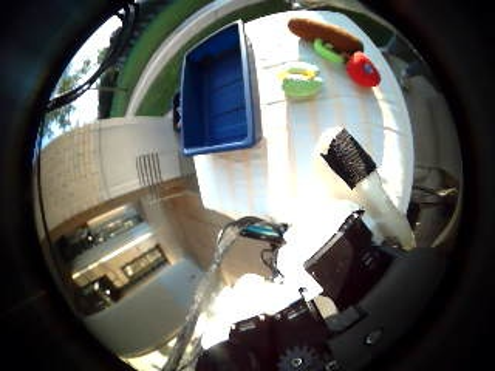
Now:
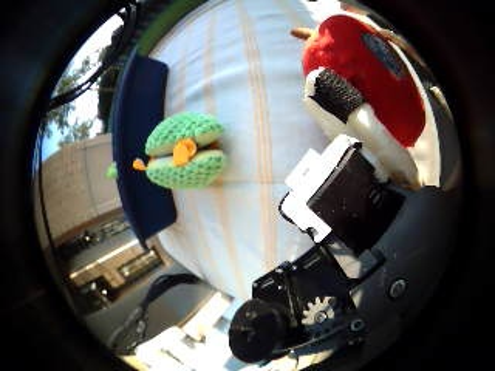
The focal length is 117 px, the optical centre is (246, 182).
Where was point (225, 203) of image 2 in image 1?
[316, 109]
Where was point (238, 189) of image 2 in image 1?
[325, 100]
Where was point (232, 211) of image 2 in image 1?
[321, 112]
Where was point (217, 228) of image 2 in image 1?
[308, 128]
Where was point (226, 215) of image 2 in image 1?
[317, 116]
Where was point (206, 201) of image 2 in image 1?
[301, 112]
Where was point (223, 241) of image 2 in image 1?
[312, 139]
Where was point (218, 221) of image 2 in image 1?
[310, 123]
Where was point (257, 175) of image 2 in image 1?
[333, 94]
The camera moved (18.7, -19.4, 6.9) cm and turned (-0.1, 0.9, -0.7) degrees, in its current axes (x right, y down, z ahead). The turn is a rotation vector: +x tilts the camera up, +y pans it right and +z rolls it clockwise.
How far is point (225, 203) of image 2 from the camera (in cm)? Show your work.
Match in image 1: (316, 109)
Lens distortion: too large to triangulate
Estimated depth ≈ 14.8 cm
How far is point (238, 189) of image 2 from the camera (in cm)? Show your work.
Match in image 1: (325, 100)
Lens distortion: too large to triangulate
Estimated depth ≈ 13.2 cm
